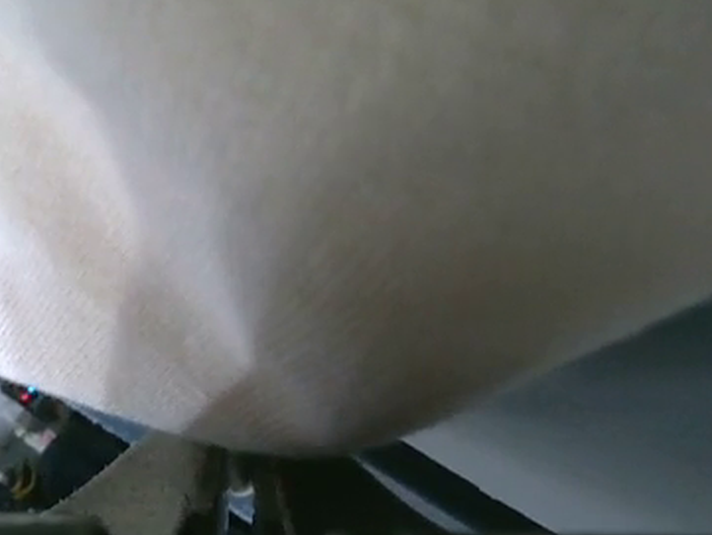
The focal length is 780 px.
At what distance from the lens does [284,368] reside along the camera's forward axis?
8.8cm

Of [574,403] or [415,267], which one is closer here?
[415,267]

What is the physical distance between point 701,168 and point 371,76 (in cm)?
2.8

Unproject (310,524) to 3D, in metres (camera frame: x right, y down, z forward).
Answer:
(-0.004, 0.024, 0.071)

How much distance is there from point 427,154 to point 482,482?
0.105 m

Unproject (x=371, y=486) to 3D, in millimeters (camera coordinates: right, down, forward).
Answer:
(2, 24, 86)

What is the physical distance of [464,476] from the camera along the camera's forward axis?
0.161 m

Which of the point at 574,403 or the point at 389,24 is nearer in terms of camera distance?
the point at 389,24

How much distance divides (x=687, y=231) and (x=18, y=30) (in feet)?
0.221

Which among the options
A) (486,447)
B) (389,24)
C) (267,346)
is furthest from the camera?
(486,447)

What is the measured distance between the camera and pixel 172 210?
81 mm

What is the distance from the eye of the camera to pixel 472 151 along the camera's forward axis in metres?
0.069

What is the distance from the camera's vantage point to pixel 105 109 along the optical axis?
3.07 inches

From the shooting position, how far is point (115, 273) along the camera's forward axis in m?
0.091

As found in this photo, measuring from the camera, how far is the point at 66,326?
0.323 ft

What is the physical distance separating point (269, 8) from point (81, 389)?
0.198 feet

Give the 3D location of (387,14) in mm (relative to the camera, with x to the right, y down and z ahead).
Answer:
(2, -21, 64)

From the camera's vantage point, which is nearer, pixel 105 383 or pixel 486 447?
pixel 105 383

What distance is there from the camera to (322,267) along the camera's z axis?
0.259 ft

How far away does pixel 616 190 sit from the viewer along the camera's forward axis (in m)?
0.069

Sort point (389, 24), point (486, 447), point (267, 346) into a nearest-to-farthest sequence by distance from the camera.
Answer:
1. point (389, 24)
2. point (267, 346)
3. point (486, 447)

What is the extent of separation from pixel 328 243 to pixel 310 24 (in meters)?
0.022

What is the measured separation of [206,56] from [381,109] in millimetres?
17
